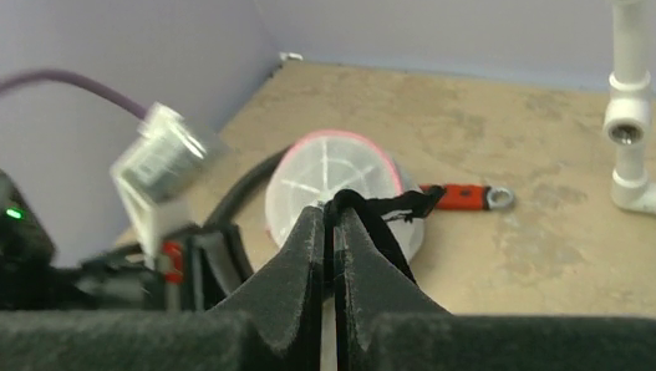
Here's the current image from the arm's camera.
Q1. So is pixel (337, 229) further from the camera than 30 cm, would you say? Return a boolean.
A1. false

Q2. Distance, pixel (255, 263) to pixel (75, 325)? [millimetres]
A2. ~682 mm

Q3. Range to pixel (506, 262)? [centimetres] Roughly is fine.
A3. Pixel (506, 262) sits about 59 cm away.

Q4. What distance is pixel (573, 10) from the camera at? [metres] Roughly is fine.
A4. About 0.68 m from the camera.

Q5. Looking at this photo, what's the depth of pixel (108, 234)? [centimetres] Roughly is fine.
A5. About 87 cm.

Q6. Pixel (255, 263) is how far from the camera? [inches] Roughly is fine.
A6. I'd estimate 28 in.

